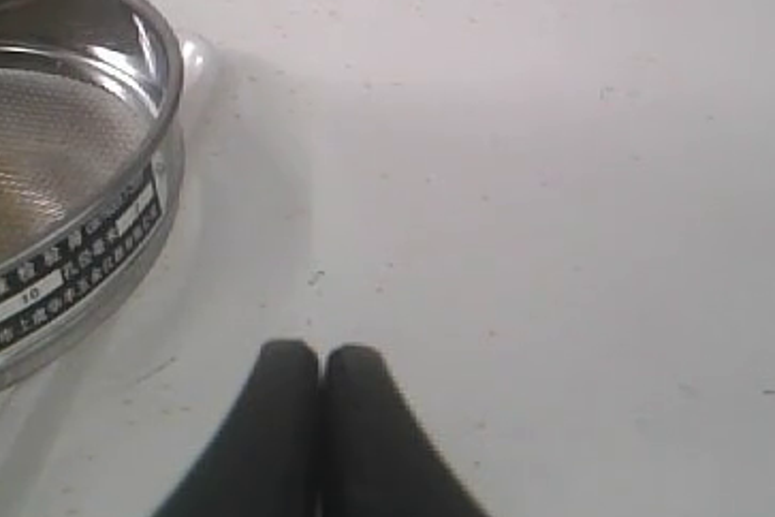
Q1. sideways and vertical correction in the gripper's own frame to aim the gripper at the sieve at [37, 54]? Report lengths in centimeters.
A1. Left by 11.2 centimeters, then down by 4.5 centimeters

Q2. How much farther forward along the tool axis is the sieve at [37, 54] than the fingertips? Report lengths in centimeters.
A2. 31.8 centimeters

